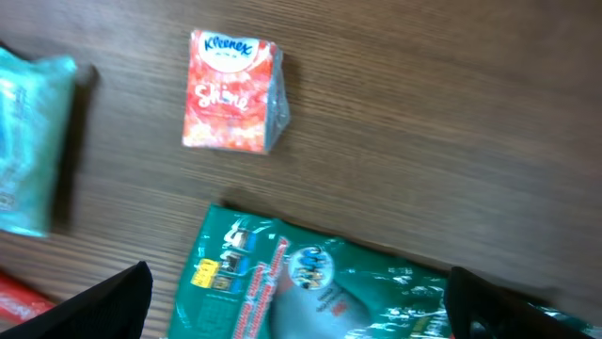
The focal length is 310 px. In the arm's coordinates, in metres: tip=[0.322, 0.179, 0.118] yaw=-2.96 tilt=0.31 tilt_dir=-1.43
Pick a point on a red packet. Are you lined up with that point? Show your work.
Red packet: at (237, 118)
Spot straight below the gripper: (296, 196)
Gap right in the picture: about -0.037 m
Gap up in the picture: about 0.055 m
Picture right, in the arm's axes = (cos(yaw), sin(yaw)) = (cos(-2.96), sin(-2.96)) = (-0.984, -0.181)
Picture up, in the arm's axes = (-sin(yaw), cos(yaw)) = (0.181, -0.984)
Move = gap right * picture right + gap up * picture up = -0.037 * (-0.984, -0.181) + 0.055 * (0.181, -0.984) = (0.046, -0.047) m
New position = tip + move = (0.322, 0.179) + (0.046, -0.047) = (0.368, 0.132) m
Distance to move = sqrt(0.046^2 + (-0.047)^2) = 0.066 m
Lined up (within 0.02 m)? 0.066 >= 0.02, so no
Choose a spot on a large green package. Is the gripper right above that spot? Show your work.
Large green package: at (280, 282)
Spot straight below the gripper: (296, 196)
Gap right in the picture: about -0.010 m
Gap up in the picture: about -0.060 m
Picture right, in the arm's axes = (cos(yaw), sin(yaw)) = (cos(-2.96), sin(-2.96)) = (-0.984, -0.181)
Picture up, in the arm's axes = (-sin(yaw), cos(yaw)) = (0.181, -0.984)
Move = gap right * picture right + gap up * picture up = -0.010 * (-0.984, -0.181) + (-0.060) * (0.181, -0.984) = (-0.001, 0.061) m
New position = tip + move = (0.322, 0.179) + (-0.001, 0.061) = (0.321, 0.240) m
Distance to move = sqrt((-0.001)^2 + 0.061^2) = 0.061 m
Lined up (within 0.02 m)? 0.061 >= 0.02, so no
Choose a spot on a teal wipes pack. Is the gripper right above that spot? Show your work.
Teal wipes pack: at (36, 83)
Spot straight below the gripper: (296, 196)
Gap right in the picture: about -0.162 m
Gap up in the picture: about 0.075 m
Picture right, in the arm's axes = (cos(yaw), sin(yaw)) = (cos(-2.96), sin(-2.96)) = (-0.984, -0.181)
Picture up, in the arm's axes = (-sin(yaw), cos(yaw)) = (0.181, -0.984)
Move = gap right * picture right + gap up * picture up = -0.162 * (-0.984, -0.181) + 0.075 * (0.181, -0.984) = (0.173, -0.044) m
New position = tip + move = (0.322, 0.179) + (0.173, -0.044) = (0.495, 0.135) m
Distance to move = sqrt(0.173^2 + (-0.044)^2) = 0.179 m
Lined up (within 0.02 m)? 0.179 >= 0.02, so no
